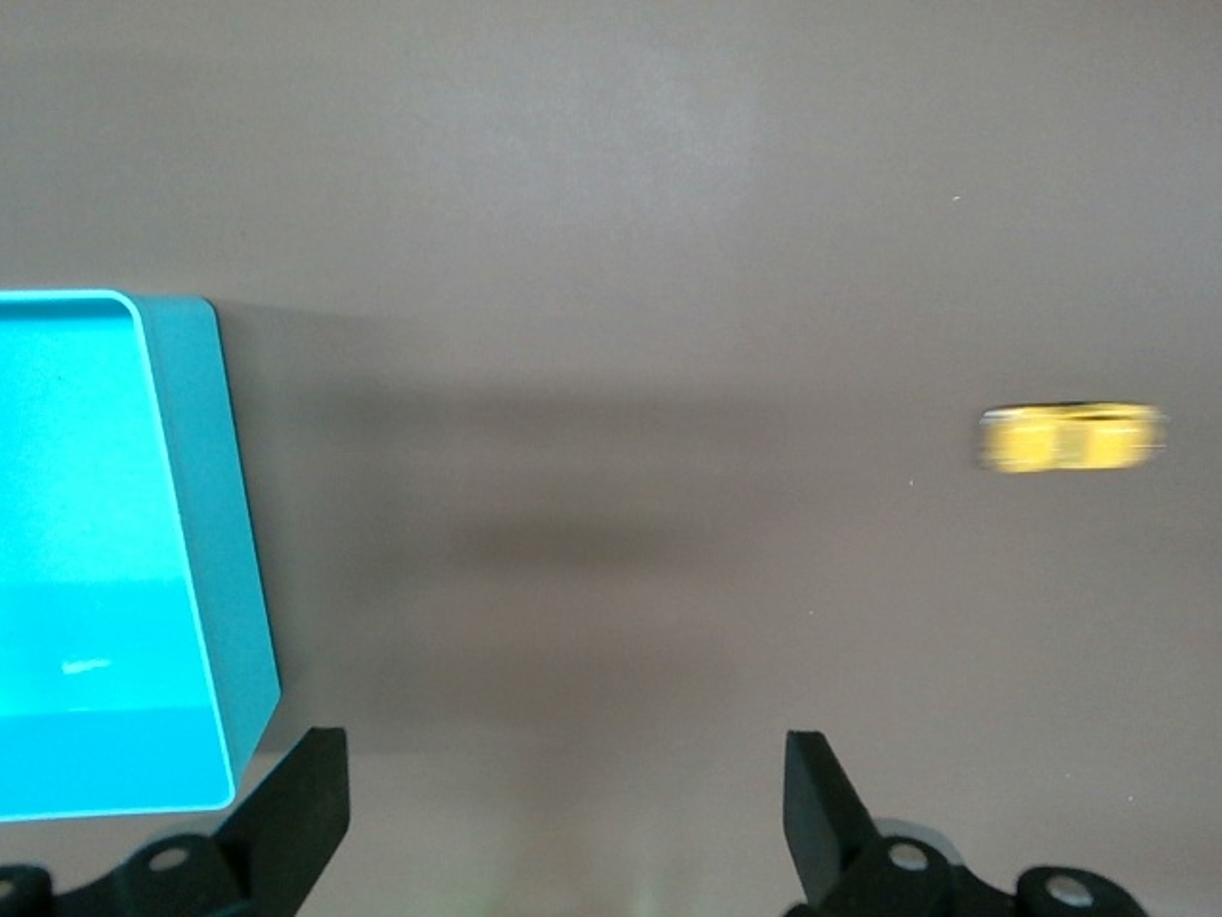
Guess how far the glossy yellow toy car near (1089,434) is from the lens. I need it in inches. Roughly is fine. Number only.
21
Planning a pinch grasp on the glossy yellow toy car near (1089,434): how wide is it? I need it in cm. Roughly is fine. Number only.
5
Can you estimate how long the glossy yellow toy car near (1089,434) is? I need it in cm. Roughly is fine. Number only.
13
